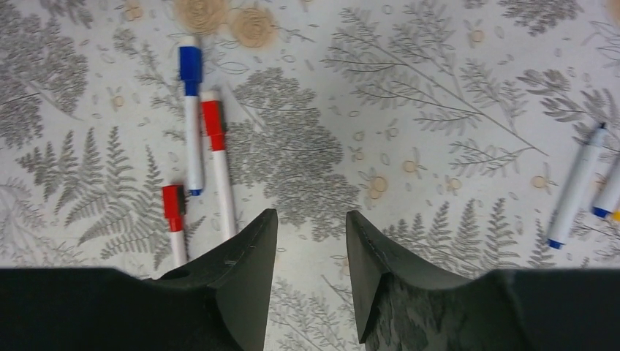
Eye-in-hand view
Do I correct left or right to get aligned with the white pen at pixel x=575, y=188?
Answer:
right
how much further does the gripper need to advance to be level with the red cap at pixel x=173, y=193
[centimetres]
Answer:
5.5 centimetres
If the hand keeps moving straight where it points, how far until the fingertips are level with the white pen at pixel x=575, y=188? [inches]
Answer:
2.0 inches
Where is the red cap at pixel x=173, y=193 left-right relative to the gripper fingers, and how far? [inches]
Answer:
left 3.9 inches
